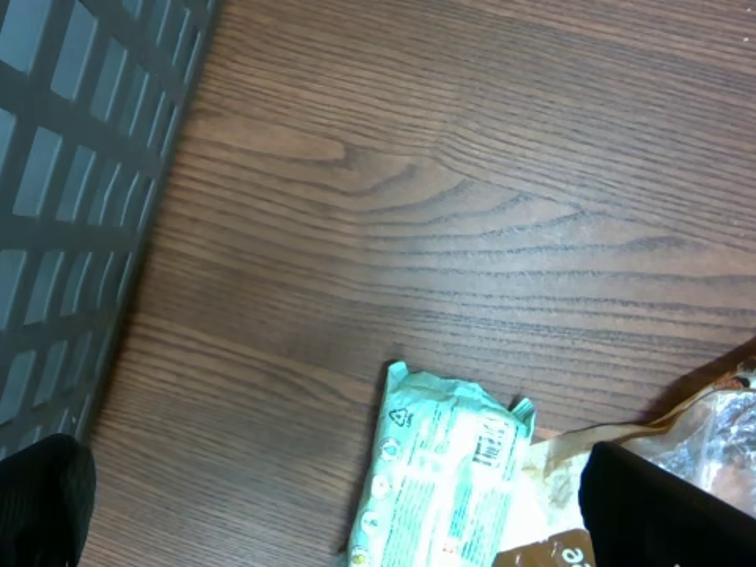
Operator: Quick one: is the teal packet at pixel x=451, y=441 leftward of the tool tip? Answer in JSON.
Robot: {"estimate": false}
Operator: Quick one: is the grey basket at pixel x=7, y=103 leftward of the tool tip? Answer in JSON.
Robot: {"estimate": true}
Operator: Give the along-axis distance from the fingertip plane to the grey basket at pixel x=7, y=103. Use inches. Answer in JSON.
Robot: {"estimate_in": 2.6}
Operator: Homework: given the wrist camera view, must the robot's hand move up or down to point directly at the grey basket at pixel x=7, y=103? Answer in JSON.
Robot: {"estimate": "up"}
